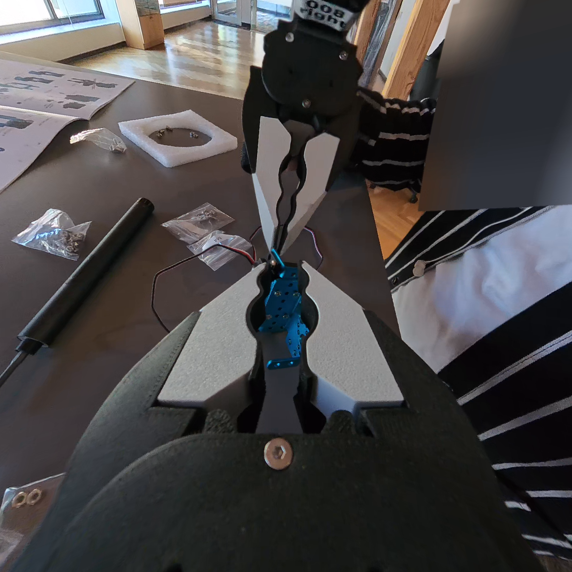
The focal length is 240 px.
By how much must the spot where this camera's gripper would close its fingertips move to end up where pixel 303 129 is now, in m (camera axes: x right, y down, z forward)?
(0.015, -0.116, 0.047)

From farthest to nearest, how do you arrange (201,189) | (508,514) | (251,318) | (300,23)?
(201,189), (300,23), (251,318), (508,514)

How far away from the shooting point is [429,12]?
1.581 metres

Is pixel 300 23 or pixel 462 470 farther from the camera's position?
pixel 300 23

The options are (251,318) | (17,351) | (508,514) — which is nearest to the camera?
(508,514)

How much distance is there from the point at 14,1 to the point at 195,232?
18.005 feet

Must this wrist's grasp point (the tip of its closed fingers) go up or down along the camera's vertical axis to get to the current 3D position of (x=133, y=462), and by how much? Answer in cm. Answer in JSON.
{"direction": "down", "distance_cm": 5.3}

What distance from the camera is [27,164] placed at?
26.8cm

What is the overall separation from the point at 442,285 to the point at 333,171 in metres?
0.179

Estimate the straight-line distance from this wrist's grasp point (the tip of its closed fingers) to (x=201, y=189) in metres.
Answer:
0.199

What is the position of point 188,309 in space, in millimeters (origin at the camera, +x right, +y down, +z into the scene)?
(-77, 18, 190)

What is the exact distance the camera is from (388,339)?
0.082 m

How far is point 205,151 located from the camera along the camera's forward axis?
12.95 inches

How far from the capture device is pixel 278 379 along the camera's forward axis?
16.7 cm

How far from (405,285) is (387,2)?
232.33 inches

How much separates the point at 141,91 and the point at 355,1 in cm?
49.1

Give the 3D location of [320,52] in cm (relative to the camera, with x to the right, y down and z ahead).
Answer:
(2.5, -16.7, 17.1)

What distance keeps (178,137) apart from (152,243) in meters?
0.232

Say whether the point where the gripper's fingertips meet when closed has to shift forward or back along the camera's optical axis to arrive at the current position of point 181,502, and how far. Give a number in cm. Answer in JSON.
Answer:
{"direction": "back", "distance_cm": 10.9}

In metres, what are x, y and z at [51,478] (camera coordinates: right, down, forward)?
(-0.118, 0.097, 0.120)

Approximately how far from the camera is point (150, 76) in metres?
3.416

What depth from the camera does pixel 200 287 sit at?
8.02 inches

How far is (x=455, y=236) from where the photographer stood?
0.882ft

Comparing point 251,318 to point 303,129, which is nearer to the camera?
point 251,318

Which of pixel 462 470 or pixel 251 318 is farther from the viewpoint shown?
pixel 251 318

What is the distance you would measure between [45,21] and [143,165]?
556.4cm

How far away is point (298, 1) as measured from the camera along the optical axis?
0.147 m
